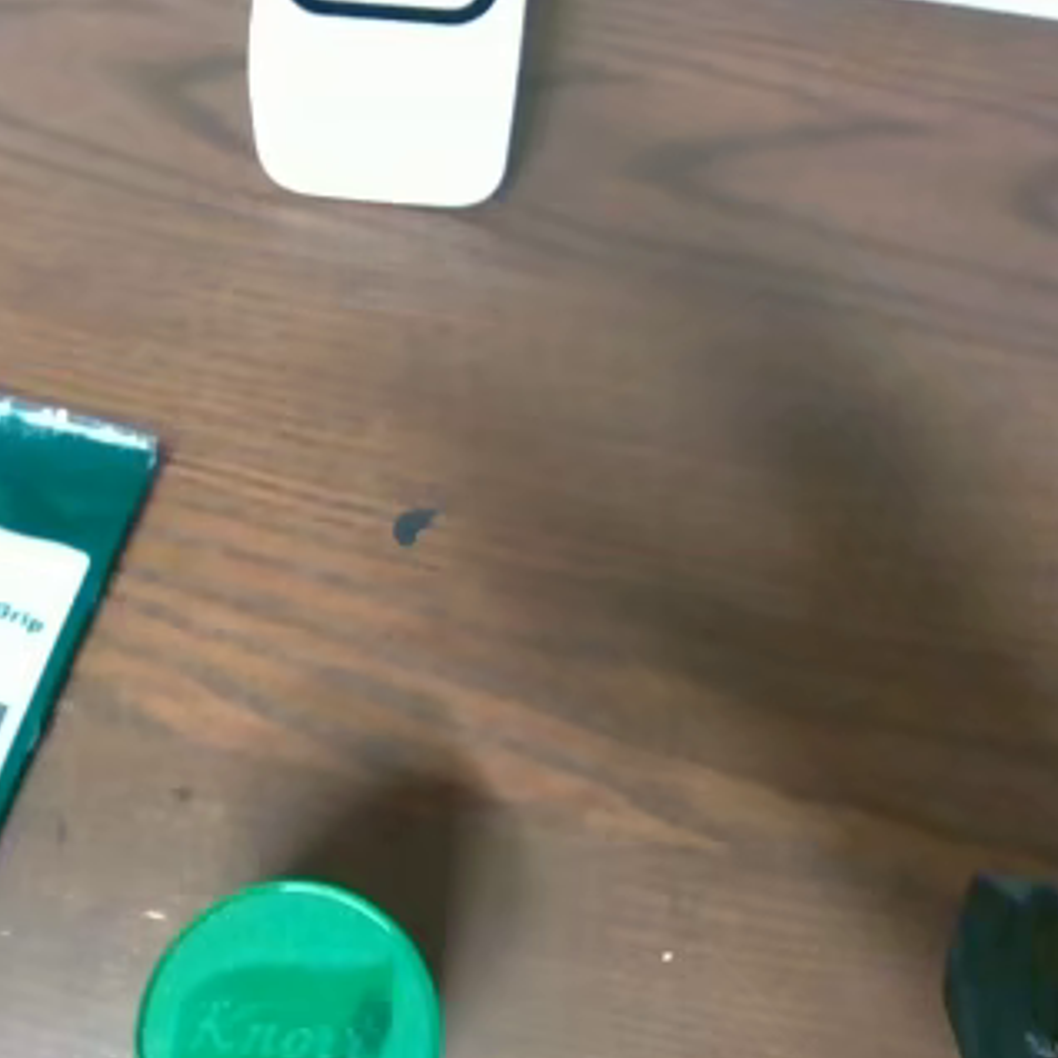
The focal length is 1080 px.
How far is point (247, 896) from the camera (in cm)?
23.5
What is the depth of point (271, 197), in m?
0.400
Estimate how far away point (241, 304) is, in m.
0.384
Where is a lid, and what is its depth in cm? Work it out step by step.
Position in the image: (287, 1033)
Edges: (138, 1033), (440, 1033)
Span in the image = 440 - 138 = 302 px
Real span ≈ 6.4 cm
Distance = focal length · real span / span in the image = 1080 · 6.4 / 302 = 22.9 cm
